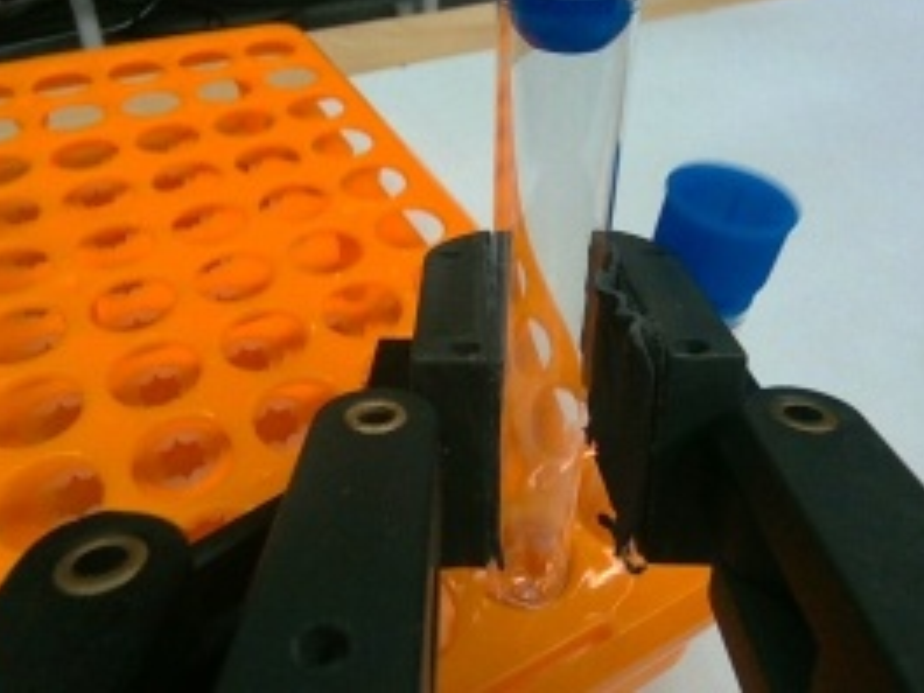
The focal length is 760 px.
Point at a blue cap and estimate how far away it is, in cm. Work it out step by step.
Position in the image: (726, 218)
Opposite edges: (662, 207), (772, 262)
Apparent span = sqrt((772 - 662)**2 + (262 - 207)**2) = 123 px
Real span ~ 1.5 cm
Depth = focal length * real span / apparent span = 760 * 1.5 / 123 = 9.3 cm
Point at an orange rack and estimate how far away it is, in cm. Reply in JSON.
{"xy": [187, 215], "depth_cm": 19.4}
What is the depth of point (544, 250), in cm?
7.3
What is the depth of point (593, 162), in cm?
6.9
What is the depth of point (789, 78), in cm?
39.1
